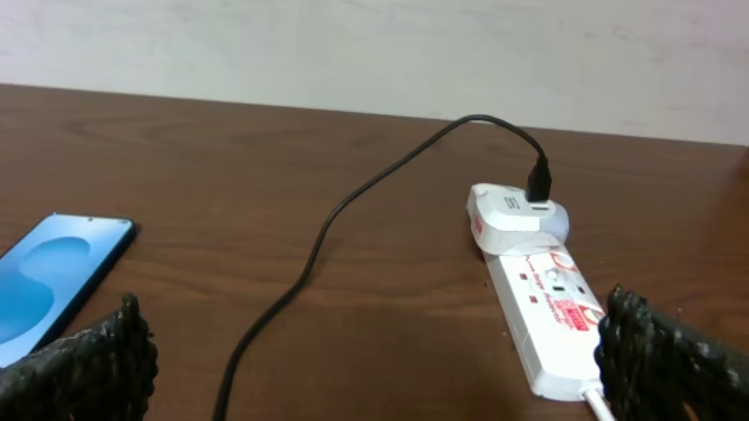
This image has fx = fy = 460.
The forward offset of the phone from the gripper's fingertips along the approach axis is 6.0 inches.
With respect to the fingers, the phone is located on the left.
